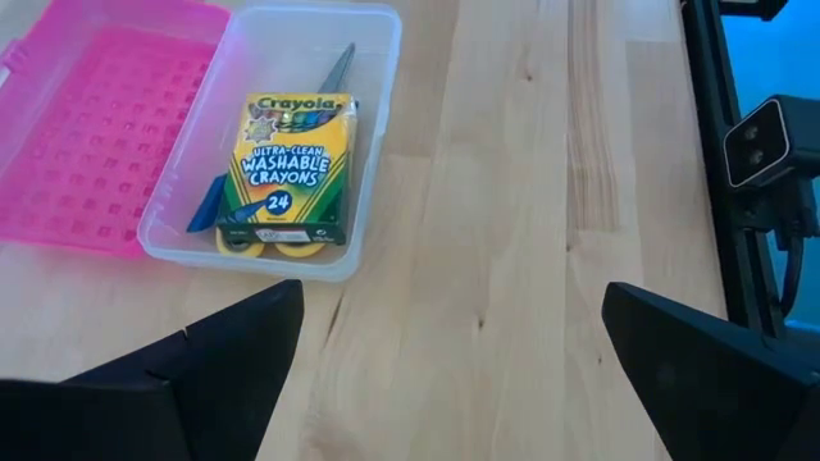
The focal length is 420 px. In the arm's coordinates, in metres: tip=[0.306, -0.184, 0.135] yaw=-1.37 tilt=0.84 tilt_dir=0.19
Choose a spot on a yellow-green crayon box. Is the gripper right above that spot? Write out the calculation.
Yellow-green crayon box: pixel (288, 168)
Spot straight below the gripper: (430, 387)
Gap right in the image ~ -0.084 m
Gap up in the image ~ 0.119 m
Image right, in the arm's axes = (cos(yaw), sin(yaw)) = (cos(-1.37), sin(-1.37)) = (0.199, -0.980)
Image up, in the arm's axes = (-sin(yaw), cos(yaw)) = (0.980, 0.199)
Move = gap right * image right + gap up * image up = -0.084 * (0.199, -0.980) + 0.119 * (0.980, 0.199) = (0.100, 0.106) m
Target = tip + move = (0.306, -0.184) + (0.100, 0.106) = (0.406, -0.078) m
Length of the move = sqrt(0.100**2 + 0.106**2) = 0.146 m
Lined up (within 0.02 m)? 0.146 >= 0.02, so no
